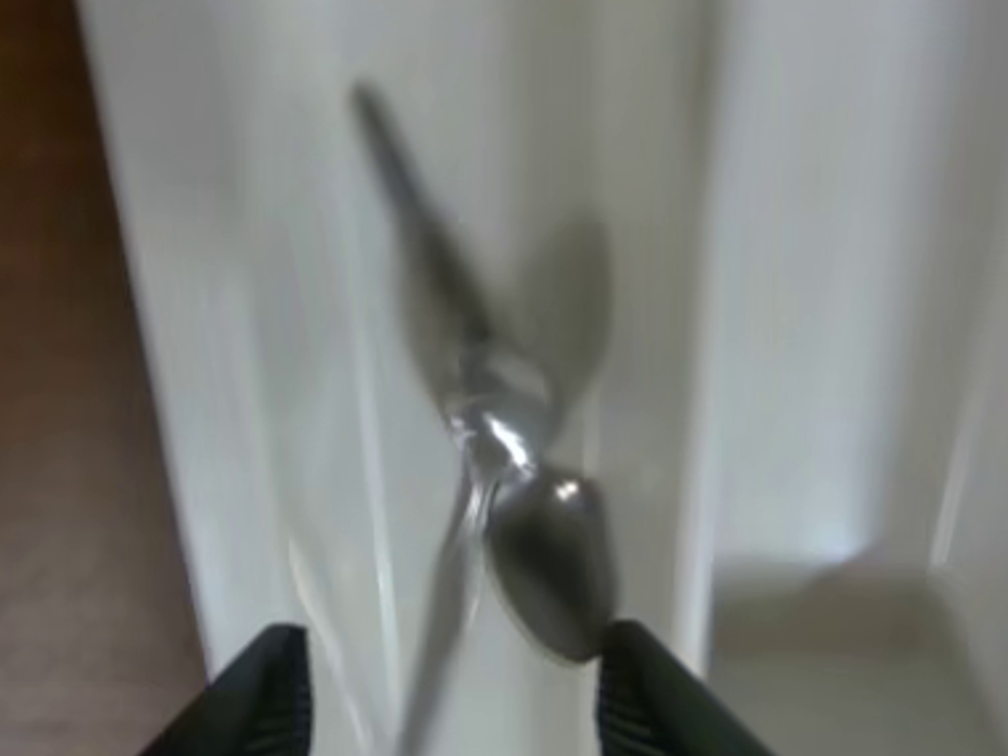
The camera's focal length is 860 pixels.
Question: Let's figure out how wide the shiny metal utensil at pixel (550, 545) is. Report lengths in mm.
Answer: That'd be about 30 mm.

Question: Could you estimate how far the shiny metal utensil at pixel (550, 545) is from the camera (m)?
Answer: About 0.209 m from the camera.

